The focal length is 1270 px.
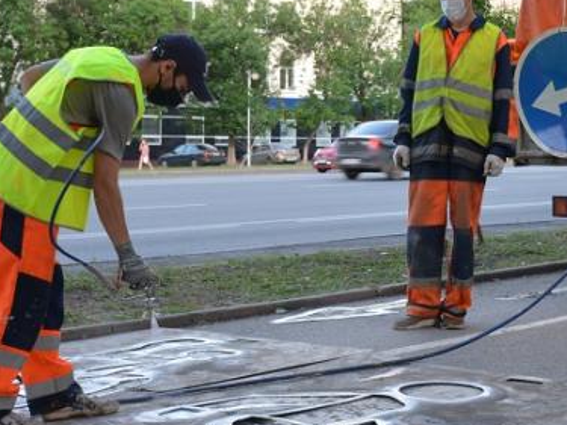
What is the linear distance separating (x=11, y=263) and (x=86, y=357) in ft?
6.59

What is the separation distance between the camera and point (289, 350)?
6.93 metres

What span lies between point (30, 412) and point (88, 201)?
2.92 ft

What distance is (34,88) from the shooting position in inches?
201

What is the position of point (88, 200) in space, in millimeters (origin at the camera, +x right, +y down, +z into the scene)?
(-762, -48, 5058)

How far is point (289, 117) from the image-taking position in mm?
60552

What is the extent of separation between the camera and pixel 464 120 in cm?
761

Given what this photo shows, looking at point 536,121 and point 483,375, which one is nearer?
point 483,375

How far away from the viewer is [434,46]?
7.76 meters

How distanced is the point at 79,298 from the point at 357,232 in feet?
23.4

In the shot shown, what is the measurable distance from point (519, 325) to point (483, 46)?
68.6 inches

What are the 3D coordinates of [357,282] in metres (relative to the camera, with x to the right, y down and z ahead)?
(0.58, 0.54, 9.88)

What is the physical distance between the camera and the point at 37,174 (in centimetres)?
493

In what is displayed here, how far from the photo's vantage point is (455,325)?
7.72 meters

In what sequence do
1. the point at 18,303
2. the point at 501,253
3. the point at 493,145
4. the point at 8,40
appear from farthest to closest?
the point at 8,40, the point at 501,253, the point at 493,145, the point at 18,303

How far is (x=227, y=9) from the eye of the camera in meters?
55.7

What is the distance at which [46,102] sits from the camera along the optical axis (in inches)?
196

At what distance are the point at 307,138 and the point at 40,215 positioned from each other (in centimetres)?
5871

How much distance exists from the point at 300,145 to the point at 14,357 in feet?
194

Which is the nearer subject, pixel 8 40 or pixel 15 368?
pixel 15 368

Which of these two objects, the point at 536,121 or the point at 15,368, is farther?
the point at 536,121

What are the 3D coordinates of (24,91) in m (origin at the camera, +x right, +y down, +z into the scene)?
(-1.05, -0.50, 5.28)

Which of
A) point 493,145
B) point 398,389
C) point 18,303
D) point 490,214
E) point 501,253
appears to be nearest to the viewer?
point 18,303
